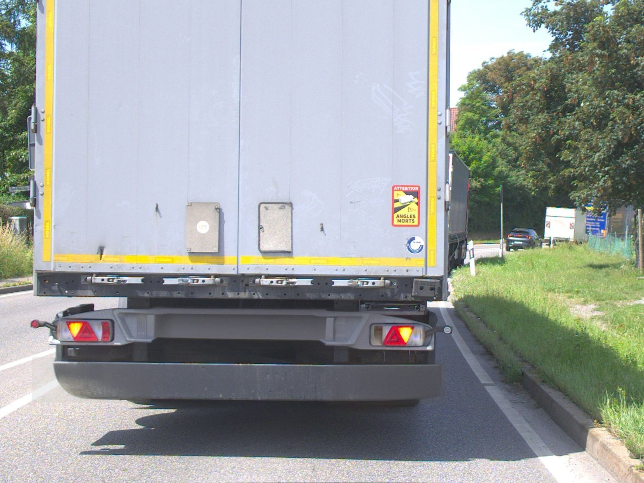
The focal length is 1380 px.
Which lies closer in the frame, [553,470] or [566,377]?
[553,470]

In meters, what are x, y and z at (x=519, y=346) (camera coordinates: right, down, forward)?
(2.19, 1.15, 15.30)

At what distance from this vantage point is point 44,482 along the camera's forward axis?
25.9 ft

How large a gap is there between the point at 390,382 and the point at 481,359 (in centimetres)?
716

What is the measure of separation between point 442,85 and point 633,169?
27626 mm

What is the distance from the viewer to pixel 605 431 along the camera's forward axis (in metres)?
9.15

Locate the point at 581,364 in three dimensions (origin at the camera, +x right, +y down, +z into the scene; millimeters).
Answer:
(2351, 1102, 12499)

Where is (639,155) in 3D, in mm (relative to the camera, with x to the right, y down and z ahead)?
(8070, -2165, 35029)

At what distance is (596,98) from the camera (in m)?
37.0

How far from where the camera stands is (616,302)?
1053 inches

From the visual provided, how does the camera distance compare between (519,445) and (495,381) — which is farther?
(495,381)

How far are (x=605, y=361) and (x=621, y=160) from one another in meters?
24.1

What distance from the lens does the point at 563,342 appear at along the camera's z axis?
47.7 feet

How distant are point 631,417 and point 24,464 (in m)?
3.80

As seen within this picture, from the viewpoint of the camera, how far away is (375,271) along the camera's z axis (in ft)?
27.3

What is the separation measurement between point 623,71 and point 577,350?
23.5 m

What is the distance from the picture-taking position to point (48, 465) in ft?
27.8

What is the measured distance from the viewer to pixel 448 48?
27.3 ft

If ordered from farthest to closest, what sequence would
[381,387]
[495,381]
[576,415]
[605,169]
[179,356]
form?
1. [605,169]
2. [495,381]
3. [576,415]
4. [179,356]
5. [381,387]

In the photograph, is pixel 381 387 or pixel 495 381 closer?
pixel 381 387

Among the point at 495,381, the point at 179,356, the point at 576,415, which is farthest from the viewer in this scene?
the point at 495,381

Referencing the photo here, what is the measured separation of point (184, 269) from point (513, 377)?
5.76 meters

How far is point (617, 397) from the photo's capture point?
32.9 ft
